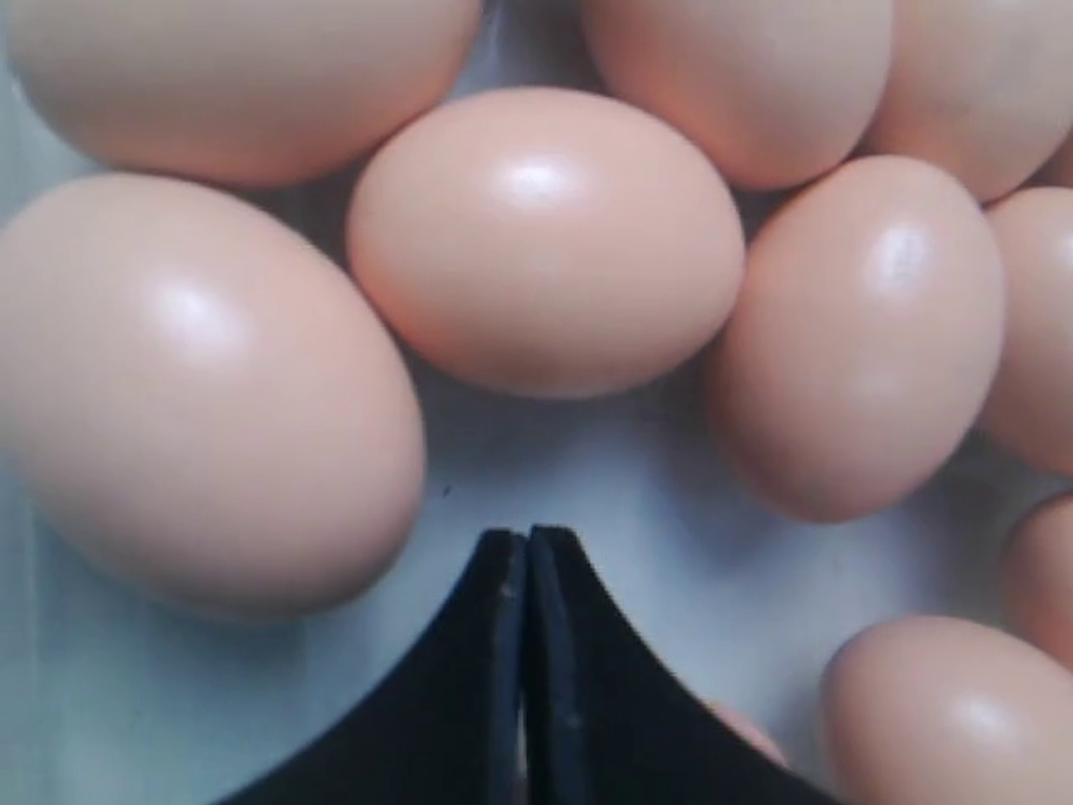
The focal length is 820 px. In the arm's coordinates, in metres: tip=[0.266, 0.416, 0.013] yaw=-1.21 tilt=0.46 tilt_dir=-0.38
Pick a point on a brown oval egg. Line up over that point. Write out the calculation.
Brown oval egg: at (210, 418)
Going straight down, the gripper lands at: (484, 548)
Error right in the picture ~ -0.042 m
Error up in the picture ~ 0.028 m
Picture right, in the arm's axes = (cos(yaw), sin(yaw)) = (cos(-1.21), sin(-1.21)) = (0.353, -0.936)
Picture up, in the arm's axes = (-sin(yaw), cos(yaw)) = (0.936, 0.353)
Move = error right * picture right + error up * picture up = -0.042 * (0.353, -0.936) + 0.028 * (0.936, 0.353) = (0.011, 0.049) m
Target = tip + move = (0.266, 0.416) + (0.011, 0.049) = (0.277, 0.465) m
Distance to move = sqrt(0.011**2 + 0.049**2) = 0.050 m
Lined up to begin with (within 0.02 m)? 0.050 >= 0.02, so no
